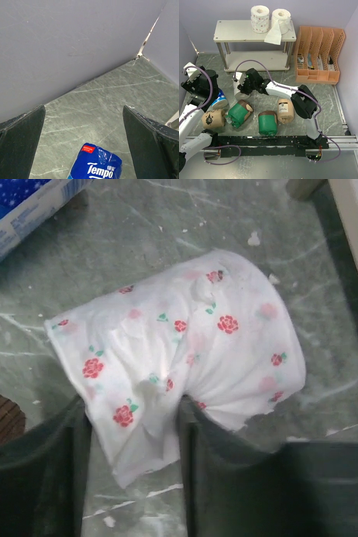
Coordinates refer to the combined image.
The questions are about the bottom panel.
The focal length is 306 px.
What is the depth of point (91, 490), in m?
0.229
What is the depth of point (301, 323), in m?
0.266
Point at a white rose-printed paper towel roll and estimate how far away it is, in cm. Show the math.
Location: (183, 357)
Endpoints: (85, 404), (286, 309)
Span in pixels = √((286 − 85)² + (404 − 309)²) = 222 px
Physical span ≈ 10.6 cm
Distance = focal length × physical span ÷ span in pixels = 306 × 10.6 ÷ 222 = 14.6 cm
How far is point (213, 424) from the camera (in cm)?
10.2
